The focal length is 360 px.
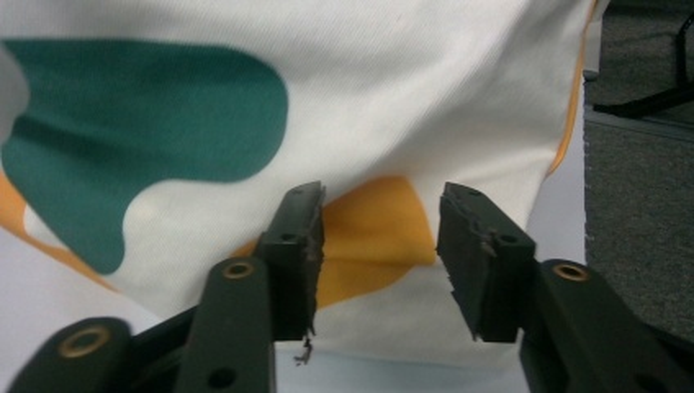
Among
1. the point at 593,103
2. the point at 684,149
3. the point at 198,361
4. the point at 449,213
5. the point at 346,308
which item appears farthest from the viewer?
the point at 593,103

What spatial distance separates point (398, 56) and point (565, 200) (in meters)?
0.186

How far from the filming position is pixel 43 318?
206 mm

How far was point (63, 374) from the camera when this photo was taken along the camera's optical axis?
49 mm

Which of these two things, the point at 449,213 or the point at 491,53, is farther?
the point at 491,53

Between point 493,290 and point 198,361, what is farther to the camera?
point 493,290

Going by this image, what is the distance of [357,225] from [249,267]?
92 mm

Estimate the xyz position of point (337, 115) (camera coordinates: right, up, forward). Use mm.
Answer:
(-3, 30, 134)

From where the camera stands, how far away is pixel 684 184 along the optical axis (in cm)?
97.9

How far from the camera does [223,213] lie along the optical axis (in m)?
0.140

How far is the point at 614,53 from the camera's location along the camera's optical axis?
1.320 meters

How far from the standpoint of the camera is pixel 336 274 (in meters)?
0.163

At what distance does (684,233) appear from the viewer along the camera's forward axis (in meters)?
0.898

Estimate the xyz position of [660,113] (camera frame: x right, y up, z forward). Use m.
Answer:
(1.000, 0.262, 1.126)

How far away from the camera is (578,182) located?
252 millimetres

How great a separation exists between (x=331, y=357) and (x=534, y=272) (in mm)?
148

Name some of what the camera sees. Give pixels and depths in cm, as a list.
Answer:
- cloth (410, 99): 13.0 cm
